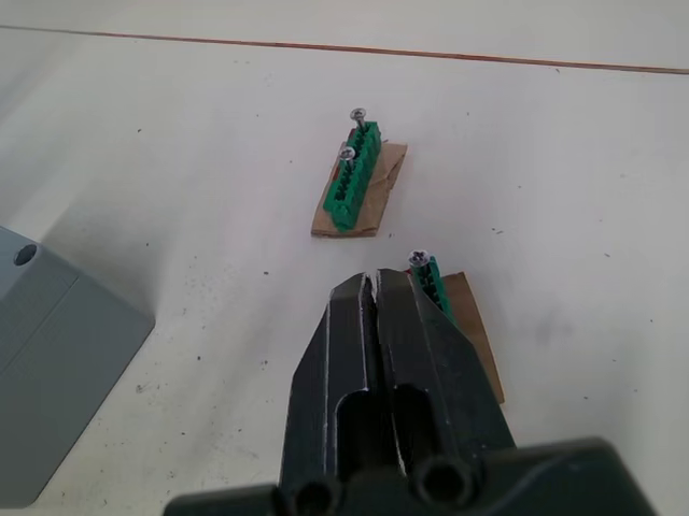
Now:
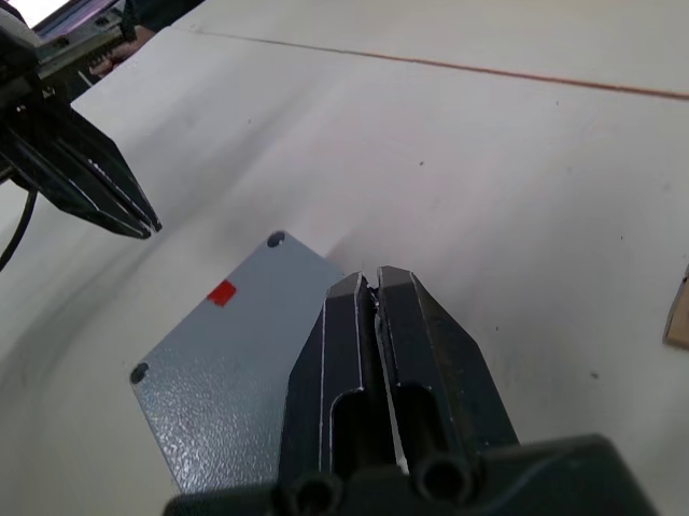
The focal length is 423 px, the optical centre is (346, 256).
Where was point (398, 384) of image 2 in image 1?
on the gripper
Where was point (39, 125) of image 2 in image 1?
out of view
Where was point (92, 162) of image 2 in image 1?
out of view
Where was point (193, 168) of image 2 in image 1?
out of view
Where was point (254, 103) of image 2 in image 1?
out of view
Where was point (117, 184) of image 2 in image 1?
out of view
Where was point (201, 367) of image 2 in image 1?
out of view
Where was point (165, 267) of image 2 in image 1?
out of view
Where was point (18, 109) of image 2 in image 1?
out of view
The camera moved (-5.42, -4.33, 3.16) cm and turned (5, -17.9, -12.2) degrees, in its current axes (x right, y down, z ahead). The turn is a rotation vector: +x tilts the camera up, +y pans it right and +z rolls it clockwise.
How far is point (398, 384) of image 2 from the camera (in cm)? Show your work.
Match in image 1: it moves with the camera, so can't triangulate
Depth ~ 6.4 cm
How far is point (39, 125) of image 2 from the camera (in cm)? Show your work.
Match in image 1: out of view, so can't triangulate
Depth ~ 15.2 cm
